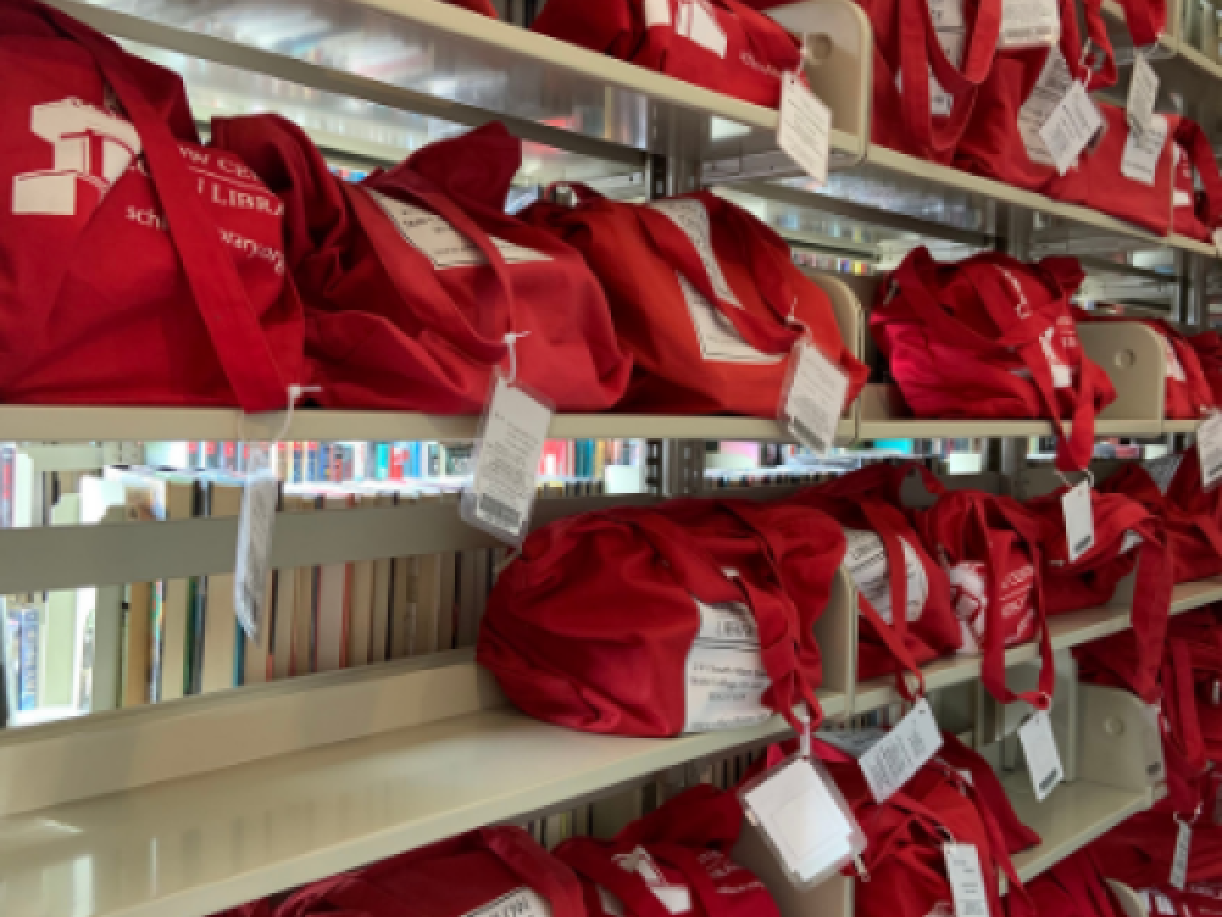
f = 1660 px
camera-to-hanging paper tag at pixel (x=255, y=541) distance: 111 cm
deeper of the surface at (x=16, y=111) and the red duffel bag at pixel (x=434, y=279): the red duffel bag at pixel (x=434, y=279)
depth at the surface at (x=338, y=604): 152 cm
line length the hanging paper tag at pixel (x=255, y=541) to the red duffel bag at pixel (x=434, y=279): 23 cm
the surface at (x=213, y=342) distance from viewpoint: 104 cm
